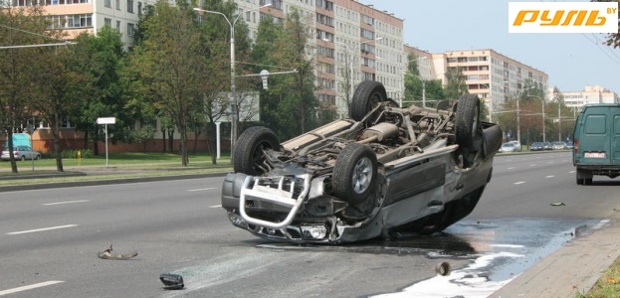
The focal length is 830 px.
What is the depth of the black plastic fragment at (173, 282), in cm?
741.4
